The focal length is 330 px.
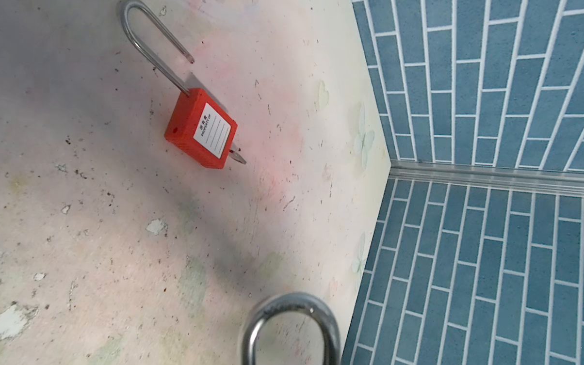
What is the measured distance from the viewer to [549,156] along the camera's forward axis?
662 mm

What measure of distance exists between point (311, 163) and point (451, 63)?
314mm

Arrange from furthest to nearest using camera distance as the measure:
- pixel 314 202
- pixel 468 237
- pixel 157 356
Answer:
pixel 468 237
pixel 314 202
pixel 157 356

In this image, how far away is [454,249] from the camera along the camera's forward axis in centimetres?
71.4

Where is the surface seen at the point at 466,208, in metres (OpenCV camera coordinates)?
(0.397, 0.059, 0.748)

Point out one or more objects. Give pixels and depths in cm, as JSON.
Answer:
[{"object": "dark padlock", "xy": [286, 301], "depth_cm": 8.7}]

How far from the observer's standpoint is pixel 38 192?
16.8 cm

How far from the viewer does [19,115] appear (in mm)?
160

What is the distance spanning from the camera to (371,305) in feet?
2.36

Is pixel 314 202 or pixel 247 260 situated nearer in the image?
pixel 247 260

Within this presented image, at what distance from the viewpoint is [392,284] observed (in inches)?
28.53

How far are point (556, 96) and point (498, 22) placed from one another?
172 mm

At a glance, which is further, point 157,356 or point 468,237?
point 468,237

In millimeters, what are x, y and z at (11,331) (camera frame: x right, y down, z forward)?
(-145, 72, 160)

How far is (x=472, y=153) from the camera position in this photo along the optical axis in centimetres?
72.8

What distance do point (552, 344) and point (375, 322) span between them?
0.31m

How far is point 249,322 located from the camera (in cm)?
8.6

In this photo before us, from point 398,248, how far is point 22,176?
2.384 ft
